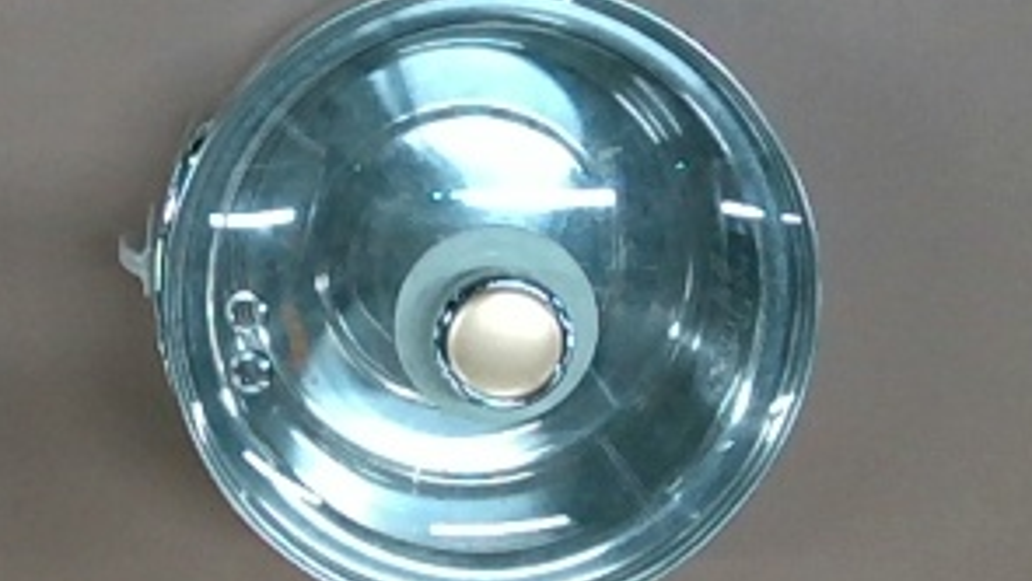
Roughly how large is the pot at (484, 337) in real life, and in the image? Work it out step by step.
Actual span ~ 24.4 cm
Edges: (280, 50), (699, 548)
Span in pixels = sqrt((699 - 280)**2 + (548 - 50)**2) = 651 px
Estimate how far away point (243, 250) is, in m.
0.54
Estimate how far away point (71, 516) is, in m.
0.63
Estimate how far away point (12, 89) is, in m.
0.61
